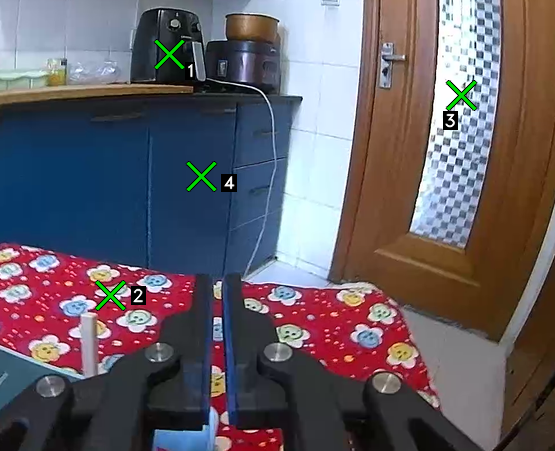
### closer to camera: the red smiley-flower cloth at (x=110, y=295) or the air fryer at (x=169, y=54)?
the red smiley-flower cloth

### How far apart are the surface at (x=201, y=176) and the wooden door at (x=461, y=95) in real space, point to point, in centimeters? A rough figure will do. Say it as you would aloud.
ninety-nine centimetres

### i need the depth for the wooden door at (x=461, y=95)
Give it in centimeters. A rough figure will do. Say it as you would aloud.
one hundred twelve centimetres

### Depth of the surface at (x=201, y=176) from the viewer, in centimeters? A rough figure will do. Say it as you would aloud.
one hundred ten centimetres

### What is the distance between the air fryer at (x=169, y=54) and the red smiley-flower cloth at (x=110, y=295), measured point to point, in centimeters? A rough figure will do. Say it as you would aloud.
ninety-four centimetres

